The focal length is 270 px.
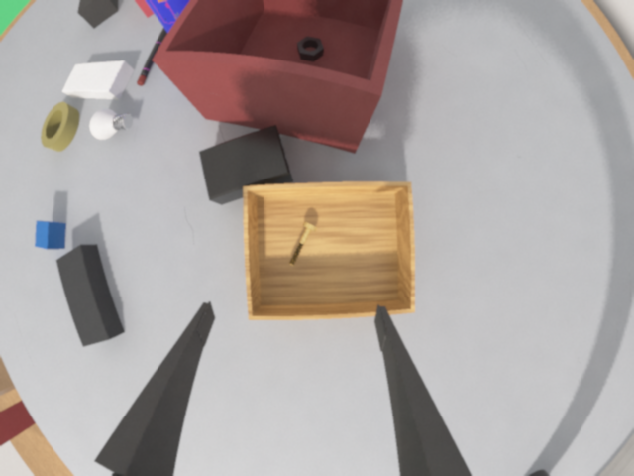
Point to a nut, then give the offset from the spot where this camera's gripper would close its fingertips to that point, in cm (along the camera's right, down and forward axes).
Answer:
[310,44], offset (0.6, -19.3, 6.0)

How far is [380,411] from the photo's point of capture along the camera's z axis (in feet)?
0.626

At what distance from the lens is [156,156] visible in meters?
0.191

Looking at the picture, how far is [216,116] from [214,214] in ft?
0.242

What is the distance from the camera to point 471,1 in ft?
0.640

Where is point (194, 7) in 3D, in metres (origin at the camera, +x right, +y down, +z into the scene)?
(-0.071, -0.133, 0.108)

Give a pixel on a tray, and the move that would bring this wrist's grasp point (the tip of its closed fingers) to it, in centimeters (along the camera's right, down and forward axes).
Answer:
[332,257], offset (2.2, -2.2, 6.3)

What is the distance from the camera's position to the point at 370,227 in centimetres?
18.9

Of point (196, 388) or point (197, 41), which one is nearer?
point (197, 41)

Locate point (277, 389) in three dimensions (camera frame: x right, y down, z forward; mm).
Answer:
(-30, 118, 191)

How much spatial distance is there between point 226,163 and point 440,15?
25.7 centimetres

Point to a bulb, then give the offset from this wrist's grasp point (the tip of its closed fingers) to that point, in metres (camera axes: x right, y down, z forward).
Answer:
[109, 123], offset (-0.162, -0.131, 0.045)

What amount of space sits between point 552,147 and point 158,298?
15.31 inches

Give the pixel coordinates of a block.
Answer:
(245, 165)

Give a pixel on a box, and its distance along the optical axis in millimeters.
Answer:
(88,295), 167 millimeters

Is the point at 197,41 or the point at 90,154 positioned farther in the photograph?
the point at 90,154

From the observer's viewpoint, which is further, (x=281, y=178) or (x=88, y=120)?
(x=88, y=120)

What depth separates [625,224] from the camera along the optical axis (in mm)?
194

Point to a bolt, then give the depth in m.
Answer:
[302,241], 0.182 m

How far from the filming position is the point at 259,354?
191 mm

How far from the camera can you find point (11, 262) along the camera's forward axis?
18.9 cm

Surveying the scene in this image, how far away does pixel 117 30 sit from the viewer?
19.2 centimetres

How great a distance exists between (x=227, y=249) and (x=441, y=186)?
16.6 cm
